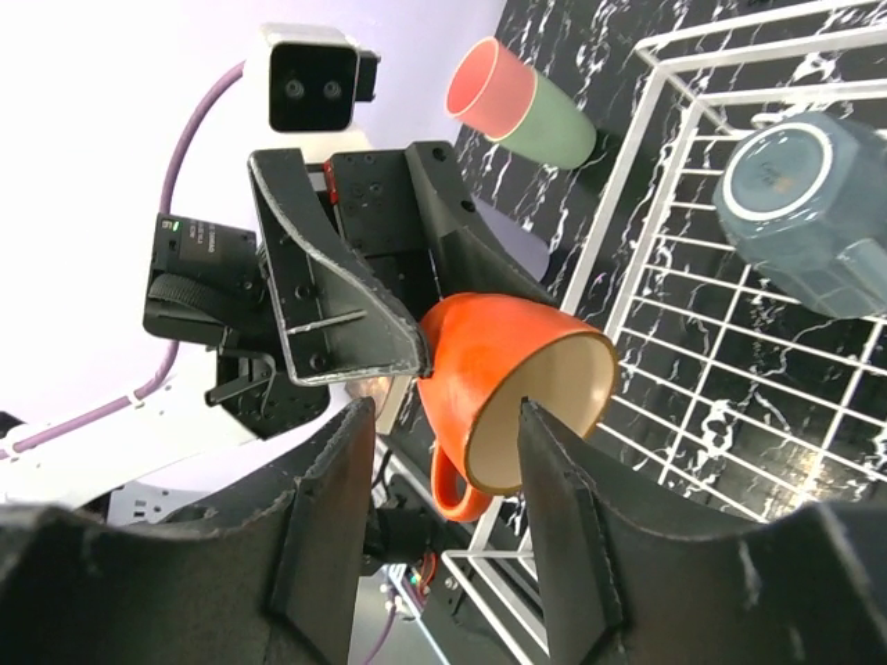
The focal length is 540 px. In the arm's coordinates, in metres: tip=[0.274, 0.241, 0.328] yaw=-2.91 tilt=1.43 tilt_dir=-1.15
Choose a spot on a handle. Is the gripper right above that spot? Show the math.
Handle: at (460, 509)
Where the gripper would land: (468, 415)
Offset right in the picture ≈ -0.028 m
Offset up in the picture ≈ -0.020 m
Picture right, in the arm's axes = (cos(yaw), sin(yaw)) = (cos(-2.91), sin(-2.91)) = (-0.973, -0.230)
Picture up, in the arm's axes = (-sin(yaw), cos(yaw)) = (0.230, -0.973)
Move = offset right × picture right + offset up × picture up = -0.028 × (-0.973, -0.230) + (-0.020) × (0.230, -0.973) = (0.023, 0.026) m
Target = tip + move = (0.274, 0.241) + (0.023, 0.026) = (0.297, 0.267) m
Distance to move = √(0.023² + 0.026²) = 0.035 m
Lined up (within 0.02 m)? 0.035 ≥ 0.02, so no
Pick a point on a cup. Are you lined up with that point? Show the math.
Cup: at (496, 93)
Where the gripper would land: (468, 415)
Offset right in the picture ≈ -0.127 m, ignoring height (the point only appears right of the landing spot because of the viewpoint)
Offset up in the picture ≈ 0.370 m
Picture right, in the arm's axes = (cos(yaw), sin(yaw)) = (cos(-2.91), sin(-2.91)) = (-0.973, -0.230)
Picture up, in the arm's axes = (-sin(yaw), cos(yaw)) = (0.230, -0.973)
Move = offset right × picture right + offset up × picture up = -0.127 × (-0.973, -0.230) + 0.370 × (0.230, -0.973) = (0.209, -0.331) m
Target = tip + move = (0.274, 0.241) + (0.209, -0.331) = (0.483, -0.090) m
Distance to move = √(0.209² + (-0.331)²) = 0.391 m
Lined up (within 0.02 m)? 0.391 ≥ 0.02, so no
